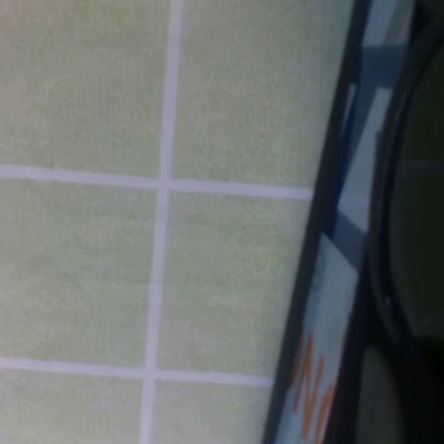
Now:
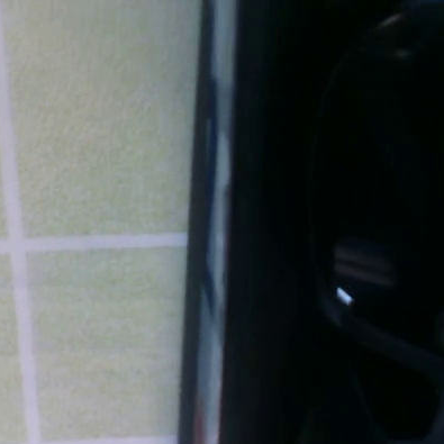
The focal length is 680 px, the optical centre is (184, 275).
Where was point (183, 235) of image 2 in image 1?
[310, 191]
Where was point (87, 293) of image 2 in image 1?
[217, 235]
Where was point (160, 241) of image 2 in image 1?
[290, 193]
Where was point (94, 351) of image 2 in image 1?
[215, 289]
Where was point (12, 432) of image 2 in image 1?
[132, 355]
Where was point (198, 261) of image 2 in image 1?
[320, 216]
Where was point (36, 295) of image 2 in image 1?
[173, 231]
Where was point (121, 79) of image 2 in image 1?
[279, 44]
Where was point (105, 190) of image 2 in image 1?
[248, 142]
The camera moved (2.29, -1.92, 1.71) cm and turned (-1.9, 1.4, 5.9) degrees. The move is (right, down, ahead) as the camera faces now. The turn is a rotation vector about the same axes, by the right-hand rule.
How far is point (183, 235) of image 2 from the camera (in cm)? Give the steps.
In image 1: (310, 191)
Lens distortion: small
Corrected for the turn = (310, 191) rotated by (1.9, -1.4, -5.9) degrees = (283, 157)
Disparity in x = 283 − 183 = 100 px
Pixels from centre = 283 − 184 = 99 px
Depth = (focal length × move right − pixels from centre × move ahead) ÷ disparity = (680 × 2.29 − 99 × 1.71) ÷ 100 = (1557.2 − 169.29) ÷ 100 = 1387.91 ÷ 100 = 13.9 cm
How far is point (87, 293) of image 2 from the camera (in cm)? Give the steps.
In image 1: (217, 235)
Lens distortion: small
Corrected for the turn = (217, 235) rotated by (1.9, -1.4, -5.9) degrees = (195, 210)
Disparity in x = 195 − 87 = 108 px
Pixels from centre = 195 − 184 = 11 px
Depth = (focal length × move right − pixels from centre × move ahead) ÷ disparity = (680 × 2.29 − 11 × 1.71) ÷ 108 = (1557.2 − 18.81) ÷ 108 = 1538.39 ÷ 108 = 14.2 cm
